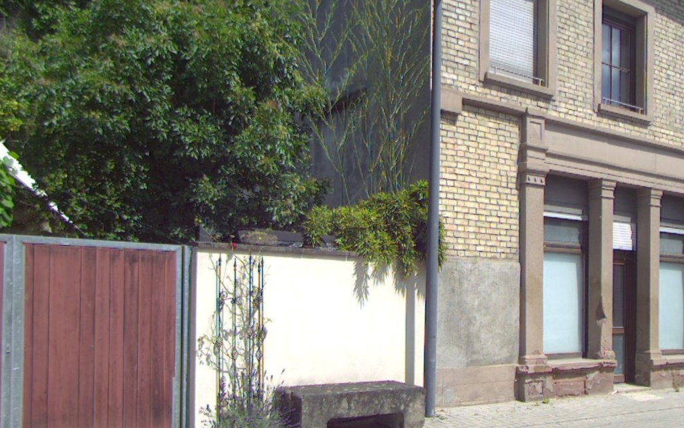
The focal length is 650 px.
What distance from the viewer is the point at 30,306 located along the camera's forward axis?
18.6 feet

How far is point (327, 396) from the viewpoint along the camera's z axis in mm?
6246

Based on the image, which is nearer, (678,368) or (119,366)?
(119,366)

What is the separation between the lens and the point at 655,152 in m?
10.9

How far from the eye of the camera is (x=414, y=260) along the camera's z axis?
8.02m

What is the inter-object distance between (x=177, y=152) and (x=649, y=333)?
795 cm

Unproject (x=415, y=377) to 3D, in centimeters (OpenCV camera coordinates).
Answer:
(91, 193, 783)

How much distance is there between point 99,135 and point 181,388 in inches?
118

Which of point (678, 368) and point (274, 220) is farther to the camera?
point (678, 368)

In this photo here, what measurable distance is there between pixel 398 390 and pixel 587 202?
5111 millimetres

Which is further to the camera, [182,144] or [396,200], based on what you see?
[396,200]

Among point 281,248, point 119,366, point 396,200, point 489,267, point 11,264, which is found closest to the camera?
point 11,264

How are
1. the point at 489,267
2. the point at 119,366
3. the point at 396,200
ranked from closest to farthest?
the point at 119,366 < the point at 396,200 < the point at 489,267

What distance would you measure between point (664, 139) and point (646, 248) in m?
1.81

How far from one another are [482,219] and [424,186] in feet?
4.07

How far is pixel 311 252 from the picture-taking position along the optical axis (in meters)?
7.14

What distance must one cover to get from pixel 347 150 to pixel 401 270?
7.93 feet

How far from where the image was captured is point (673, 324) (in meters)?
11.5

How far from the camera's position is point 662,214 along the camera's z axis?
11.3m

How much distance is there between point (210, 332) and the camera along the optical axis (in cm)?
636

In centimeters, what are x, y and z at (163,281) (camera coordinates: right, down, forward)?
(-174, 64, 635)

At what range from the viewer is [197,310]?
6343mm

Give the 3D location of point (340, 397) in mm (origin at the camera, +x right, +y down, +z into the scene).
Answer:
(-12, 1761, 6370)
